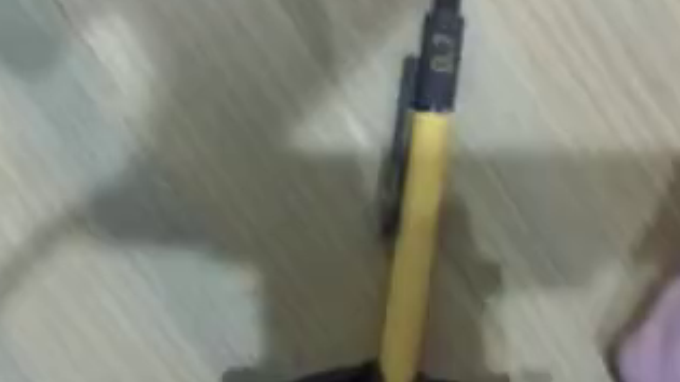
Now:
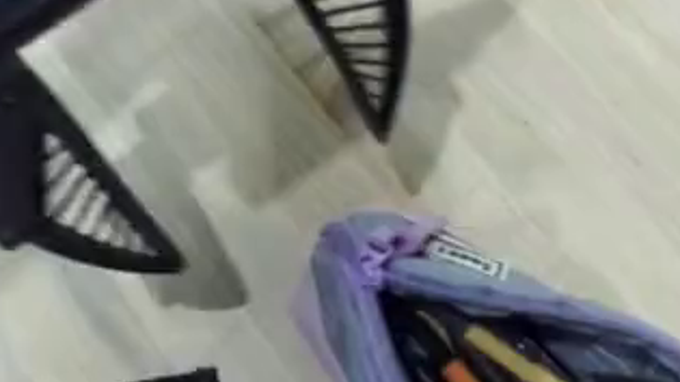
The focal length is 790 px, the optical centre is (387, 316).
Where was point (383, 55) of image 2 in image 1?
out of view
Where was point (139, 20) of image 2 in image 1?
out of view
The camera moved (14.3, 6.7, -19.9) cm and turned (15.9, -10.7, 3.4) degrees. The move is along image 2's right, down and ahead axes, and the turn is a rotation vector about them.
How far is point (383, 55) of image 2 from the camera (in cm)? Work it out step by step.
Match in image 1: out of view, so can't triangulate
Depth ≈ 29.9 cm
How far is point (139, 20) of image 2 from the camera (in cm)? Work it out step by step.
Match in image 1: out of view, so can't triangulate
Depth ≈ 41.6 cm
